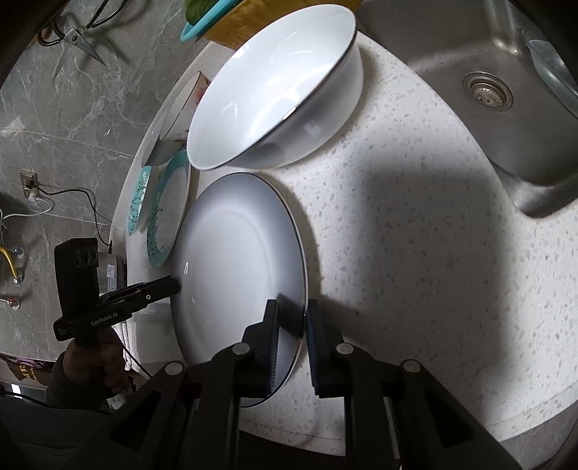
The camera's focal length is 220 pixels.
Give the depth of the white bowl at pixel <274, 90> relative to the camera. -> 17.9 cm.
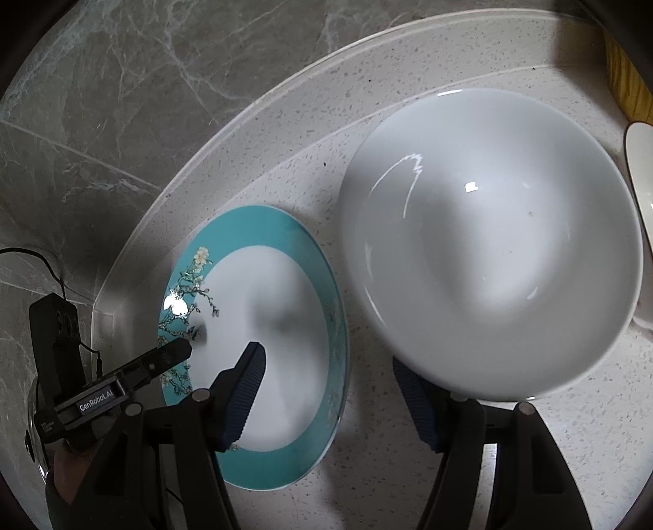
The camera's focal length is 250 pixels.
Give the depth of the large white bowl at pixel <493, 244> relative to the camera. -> 11.4 cm.
